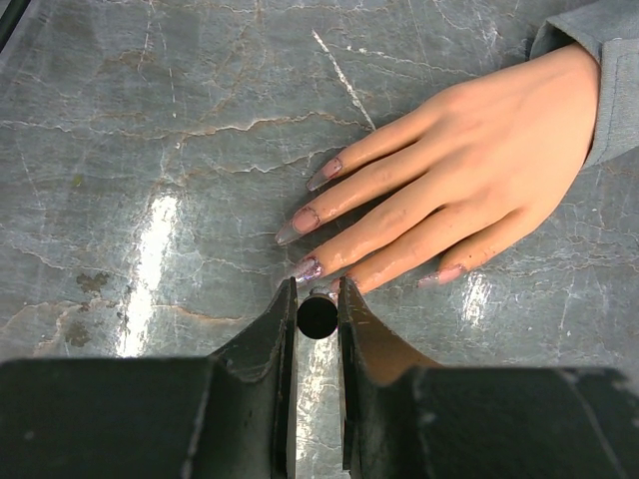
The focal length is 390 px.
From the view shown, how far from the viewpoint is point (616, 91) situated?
0.184 m

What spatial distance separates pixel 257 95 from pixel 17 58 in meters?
0.103

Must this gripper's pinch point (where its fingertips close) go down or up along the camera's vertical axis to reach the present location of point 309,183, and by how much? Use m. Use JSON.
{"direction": "up", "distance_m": 0.047}

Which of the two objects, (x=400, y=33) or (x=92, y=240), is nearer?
(x=92, y=240)

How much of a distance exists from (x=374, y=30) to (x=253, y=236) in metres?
0.123

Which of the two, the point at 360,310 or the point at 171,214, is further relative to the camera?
the point at 171,214

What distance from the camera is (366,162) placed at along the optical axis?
19.3cm

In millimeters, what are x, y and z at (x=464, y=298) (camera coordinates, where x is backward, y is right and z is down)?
(-221, 79, 33)

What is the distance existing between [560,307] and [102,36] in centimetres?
28.4

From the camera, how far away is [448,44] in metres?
0.209

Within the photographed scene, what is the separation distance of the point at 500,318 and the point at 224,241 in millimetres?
162

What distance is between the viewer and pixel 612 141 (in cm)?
19.1

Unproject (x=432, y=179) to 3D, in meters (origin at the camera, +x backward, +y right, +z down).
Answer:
(-0.184, 0.050, -0.029)

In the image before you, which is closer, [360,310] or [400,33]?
[360,310]

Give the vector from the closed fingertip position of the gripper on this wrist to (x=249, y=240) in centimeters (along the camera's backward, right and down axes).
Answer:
(-4.5, -3.6, -1.8)

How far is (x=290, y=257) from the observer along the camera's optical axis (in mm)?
199

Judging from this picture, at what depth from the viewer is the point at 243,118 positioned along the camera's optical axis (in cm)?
18.9

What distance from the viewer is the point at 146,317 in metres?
0.186

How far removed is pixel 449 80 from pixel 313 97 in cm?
7.6

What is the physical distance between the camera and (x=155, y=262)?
0.609ft

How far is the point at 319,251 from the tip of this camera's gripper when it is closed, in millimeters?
35

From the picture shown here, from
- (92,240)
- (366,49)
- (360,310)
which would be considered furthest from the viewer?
(366,49)

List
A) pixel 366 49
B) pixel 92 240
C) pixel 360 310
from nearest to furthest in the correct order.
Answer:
pixel 360 310
pixel 92 240
pixel 366 49

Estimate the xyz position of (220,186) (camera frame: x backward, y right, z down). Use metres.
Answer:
(-0.189, -0.051, -0.026)

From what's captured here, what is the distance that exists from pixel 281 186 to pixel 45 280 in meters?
0.116

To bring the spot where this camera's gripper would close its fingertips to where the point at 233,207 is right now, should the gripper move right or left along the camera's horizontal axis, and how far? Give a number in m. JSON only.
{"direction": "left", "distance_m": 0.043}

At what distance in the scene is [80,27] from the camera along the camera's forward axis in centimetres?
17.2
